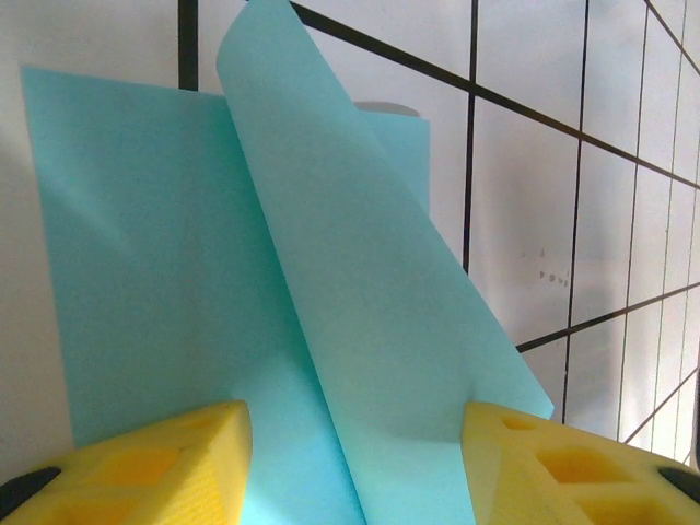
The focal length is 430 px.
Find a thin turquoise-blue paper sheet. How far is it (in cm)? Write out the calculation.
Pixel: (173, 281)
Edges: (57, 305), (446, 249)
Size in the image = √((446 − 57)² + (305 − 249)²) = 393 px
Real size ≈ 7.1 cm
Distance from the camera = focal length × real size / size in the image = 430 × 7.1 / 393 = 7.8 cm
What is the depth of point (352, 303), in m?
0.09
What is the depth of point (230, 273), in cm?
9.3
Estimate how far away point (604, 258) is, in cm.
25.3
